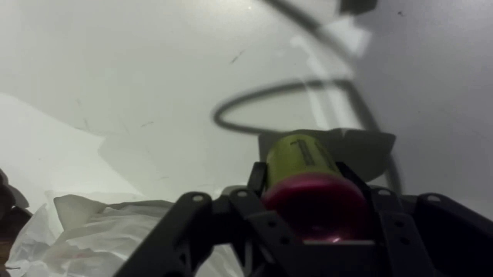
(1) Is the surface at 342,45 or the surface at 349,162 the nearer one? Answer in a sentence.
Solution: Of the two, the surface at 342,45 and the surface at 349,162, the one nearest the camera is the surface at 342,45.
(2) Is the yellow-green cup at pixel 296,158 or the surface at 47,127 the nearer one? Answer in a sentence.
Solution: Of the two, the yellow-green cup at pixel 296,158 and the surface at 47,127, the one nearest the camera is the yellow-green cup at pixel 296,158.
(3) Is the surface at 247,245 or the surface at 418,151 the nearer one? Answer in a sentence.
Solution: Of the two, the surface at 247,245 and the surface at 418,151, the one nearest the camera is the surface at 247,245.
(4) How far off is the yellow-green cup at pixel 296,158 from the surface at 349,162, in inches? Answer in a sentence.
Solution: The surface at 349,162 and the yellow-green cup at pixel 296,158 are 2.0 in apart.
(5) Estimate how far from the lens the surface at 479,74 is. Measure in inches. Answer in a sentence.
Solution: From the lens, the surface at 479,74 is about 5.3 in away.
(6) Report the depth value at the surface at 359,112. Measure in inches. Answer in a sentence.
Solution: Relative to the camera, the surface at 359,112 sits at a depth of 6.2 in.
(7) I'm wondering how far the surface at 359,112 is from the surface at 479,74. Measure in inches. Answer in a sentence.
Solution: A straight line from the surface at 479,74 to the surface at 359,112 would be 2.2 in long.
